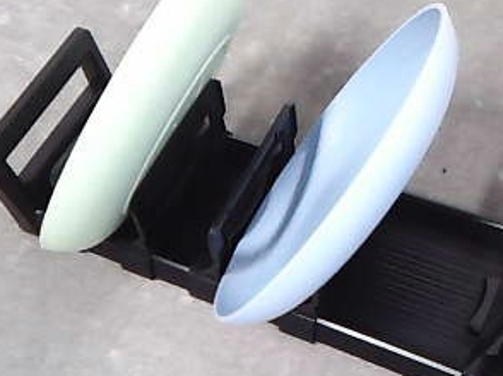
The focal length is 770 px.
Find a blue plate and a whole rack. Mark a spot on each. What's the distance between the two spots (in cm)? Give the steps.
Blue plate: at (351, 187), depth ≈ 31.1 cm
Whole rack: at (437, 291), depth ≈ 46.2 cm
Offset in the image plane ≈ 7.9 cm
Depth offset = 46.2 − 31.1 = 15.1 cm
Straight-line distance = √(offset in the image plane² + depth offset²) = √(7.9² + 15.1²) = 17.0 cm
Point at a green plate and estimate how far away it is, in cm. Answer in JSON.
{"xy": [147, 91], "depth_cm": 33.4}
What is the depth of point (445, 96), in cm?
32.0
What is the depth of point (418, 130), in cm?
31.4
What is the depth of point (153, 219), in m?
0.47
